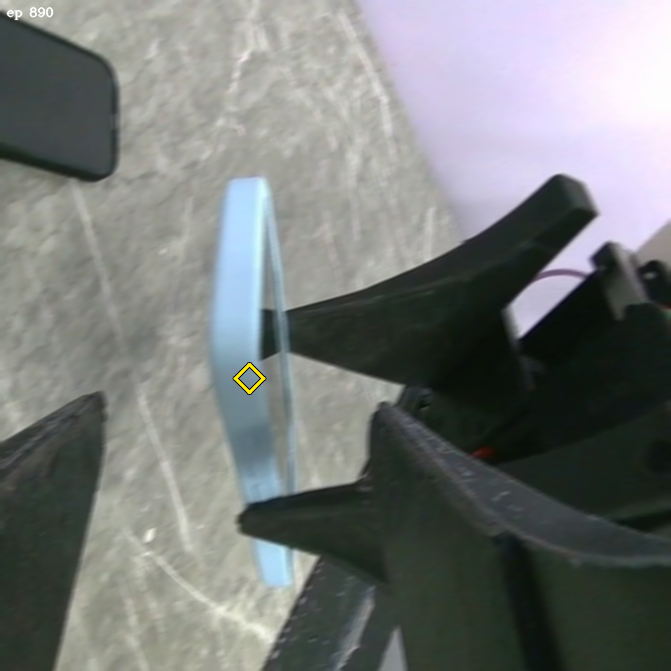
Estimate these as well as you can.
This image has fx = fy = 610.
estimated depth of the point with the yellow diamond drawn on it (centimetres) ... 14.1
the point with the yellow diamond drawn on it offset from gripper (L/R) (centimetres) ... right: 0.4
